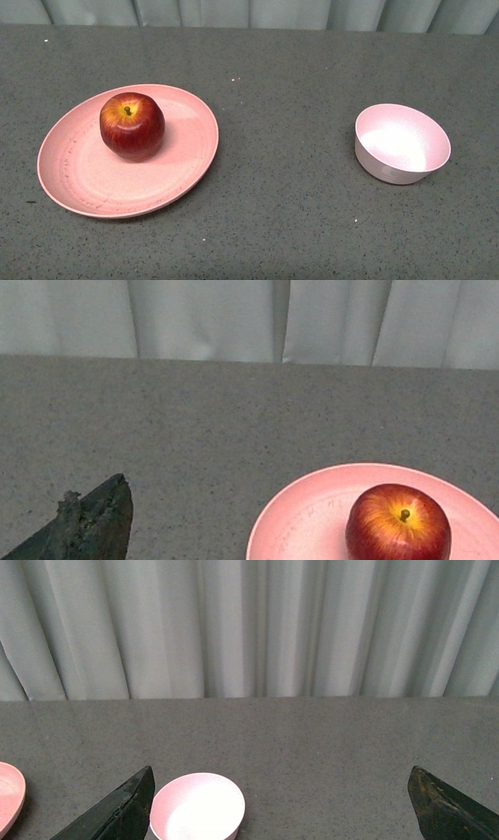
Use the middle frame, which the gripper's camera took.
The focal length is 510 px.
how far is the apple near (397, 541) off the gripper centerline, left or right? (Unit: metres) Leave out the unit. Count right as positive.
0.065
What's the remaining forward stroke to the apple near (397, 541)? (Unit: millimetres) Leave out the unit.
182
